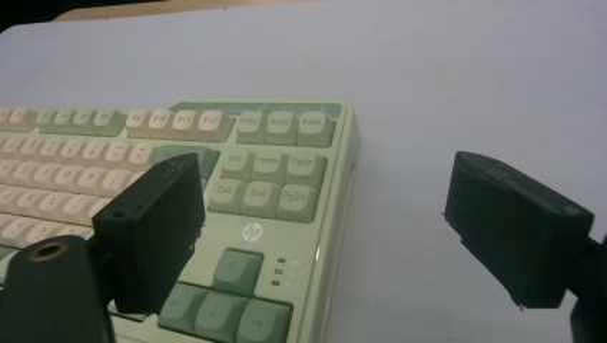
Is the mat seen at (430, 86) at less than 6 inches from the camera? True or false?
False
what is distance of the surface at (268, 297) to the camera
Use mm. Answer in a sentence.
The z-distance from the camera to the surface at (268, 297) is 128 millimetres.
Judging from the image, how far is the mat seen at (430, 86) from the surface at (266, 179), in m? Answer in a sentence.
The vector from the mat seen at (430, 86) to the surface at (266, 179) has a length of 0.148 metres.
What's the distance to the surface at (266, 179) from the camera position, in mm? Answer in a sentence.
The distance from the camera to the surface at (266, 179) is 159 millimetres.
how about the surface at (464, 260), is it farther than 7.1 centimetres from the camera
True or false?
True
